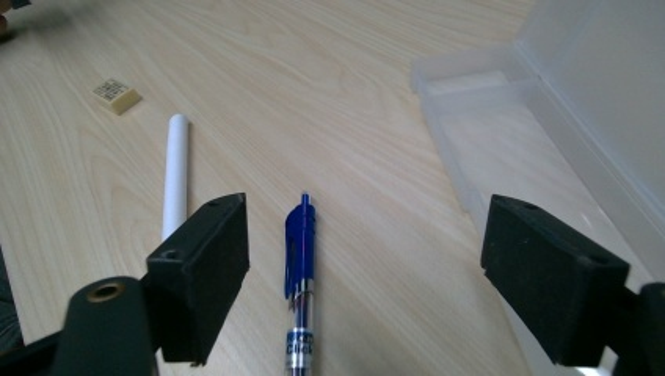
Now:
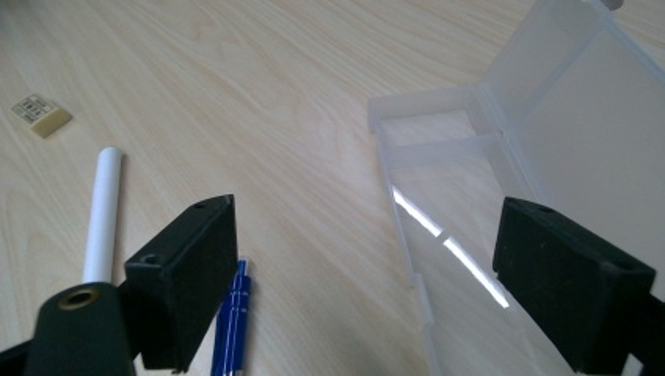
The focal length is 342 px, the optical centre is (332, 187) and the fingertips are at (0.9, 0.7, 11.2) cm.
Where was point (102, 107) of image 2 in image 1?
[167, 89]
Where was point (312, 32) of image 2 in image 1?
[350, 20]
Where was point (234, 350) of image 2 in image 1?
[304, 260]
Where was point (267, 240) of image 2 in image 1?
[325, 181]
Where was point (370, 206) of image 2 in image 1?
[420, 149]
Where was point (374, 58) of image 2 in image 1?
[409, 36]
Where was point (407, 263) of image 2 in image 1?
[461, 189]
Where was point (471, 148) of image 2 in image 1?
[508, 96]
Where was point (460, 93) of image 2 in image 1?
[494, 52]
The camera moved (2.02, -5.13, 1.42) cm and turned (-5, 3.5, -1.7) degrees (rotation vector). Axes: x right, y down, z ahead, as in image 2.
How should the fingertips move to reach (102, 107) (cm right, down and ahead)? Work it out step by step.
Match in image 1: (167, 89)
Lens distortion: small
Corrected for the turn = (167, 89) rotated by (5, -3.5, 1.7) degrees = (138, 46)
Parallax in y = 46 - 107 = -61 px
Pixels from centre = 46 - 187 = -141 px
Depth = (focal length * move down - pixels from centre * move ahead) / parallax = (342 * (-5.13) - (-141) * 1.42) / (-61) = (-1754.46 - (-200.22)) / (-61) = -1554.24 / (-61) = 25.5 cm
Right of the camera ≈ -17.3 cm
Down from the camera ≈ -6.1 cm
From the fingertips = (right, down, depth) - fingertips = (-17.3, -6.1, 25.5) - (0.9, 0.7, 11.2) = (-18.2, -6.8, 14.3) cm
Would closing now pinch that exact spot? no
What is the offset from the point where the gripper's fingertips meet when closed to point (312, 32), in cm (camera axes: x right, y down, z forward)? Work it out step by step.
Match in image 1: (350, 20)
Lens distortion: small
Corrected for the turn = (350, 20) rotated by (5, -3.5, 1.7) degrees = (335, -18)
Parallax in y = -18 - 32 = -50 px
Pixels from centre = -18 - 187 = -205 px
Depth = (focal length * move down - pixels from centre * move ahead) / parallax = (342 * (-5.13) - (-205) * 1.42) / (-50) = (-1754.46 - (-291.1)) / (-50) = -1463.36 / (-50) = 29.3 cm
Right of the camera ≈ -1.6 cm
Down from the camera ≈ -13.4 cm
From the fingertips = (right, down, depth) - fingertips = (-1.6, -13.4, 29.3) - (0.9, 0.7, 11.2) = (-2.5, -14.1, 18.1) cm
Would closing now pinch that exact spot? no
